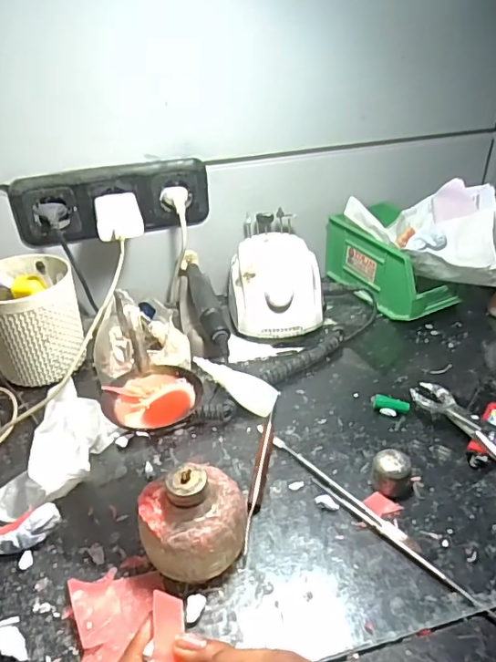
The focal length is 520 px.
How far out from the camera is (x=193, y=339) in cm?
56.9

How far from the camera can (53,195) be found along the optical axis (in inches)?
22.81

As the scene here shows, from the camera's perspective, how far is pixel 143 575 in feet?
1.219

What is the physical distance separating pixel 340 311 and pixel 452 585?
0.350 metres

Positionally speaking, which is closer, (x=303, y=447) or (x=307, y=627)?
(x=307, y=627)

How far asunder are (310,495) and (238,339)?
0.225 meters

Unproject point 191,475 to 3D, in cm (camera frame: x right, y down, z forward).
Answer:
(-3.9, 9.8, 35.6)

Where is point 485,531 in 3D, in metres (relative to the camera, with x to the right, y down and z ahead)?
(0.179, 0.151, 0.394)

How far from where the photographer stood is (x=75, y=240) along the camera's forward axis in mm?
614

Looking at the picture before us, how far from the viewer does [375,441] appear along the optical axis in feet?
1.539

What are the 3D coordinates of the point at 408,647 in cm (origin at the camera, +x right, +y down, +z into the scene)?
(10.2, 20.0, 33.1)

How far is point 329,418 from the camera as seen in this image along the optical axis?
1.629ft

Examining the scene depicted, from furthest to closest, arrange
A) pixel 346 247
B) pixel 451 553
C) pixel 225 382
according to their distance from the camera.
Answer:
pixel 346 247 → pixel 225 382 → pixel 451 553

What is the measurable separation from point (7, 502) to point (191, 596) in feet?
0.564

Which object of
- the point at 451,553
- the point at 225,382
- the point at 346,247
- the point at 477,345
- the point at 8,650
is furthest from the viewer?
the point at 346,247

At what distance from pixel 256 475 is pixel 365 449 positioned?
10.2 cm

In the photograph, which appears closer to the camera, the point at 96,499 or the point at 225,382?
the point at 96,499

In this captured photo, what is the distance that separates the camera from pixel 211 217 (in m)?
0.658

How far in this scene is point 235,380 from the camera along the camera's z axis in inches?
19.58

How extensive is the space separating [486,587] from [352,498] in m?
0.107

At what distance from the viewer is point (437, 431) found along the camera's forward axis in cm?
47.8

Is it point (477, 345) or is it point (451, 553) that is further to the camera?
point (477, 345)

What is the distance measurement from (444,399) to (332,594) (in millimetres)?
209
